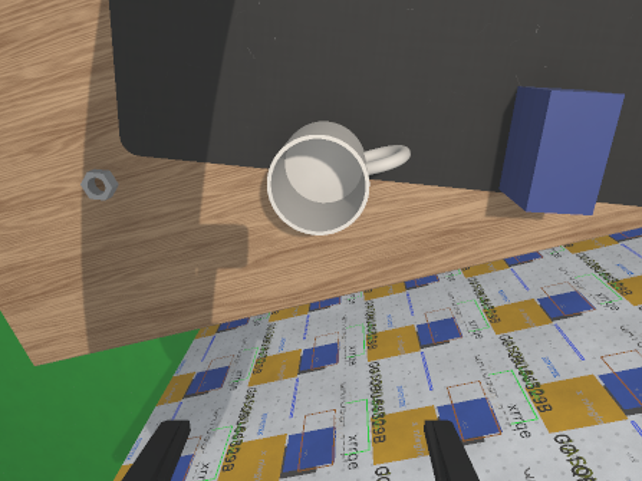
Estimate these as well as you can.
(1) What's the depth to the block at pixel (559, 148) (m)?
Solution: Roughly 0.341 meters
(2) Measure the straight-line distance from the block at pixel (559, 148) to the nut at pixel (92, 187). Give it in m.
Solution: Roughly 0.409 meters
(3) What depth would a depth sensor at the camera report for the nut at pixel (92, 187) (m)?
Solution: Roughly 0.444 meters
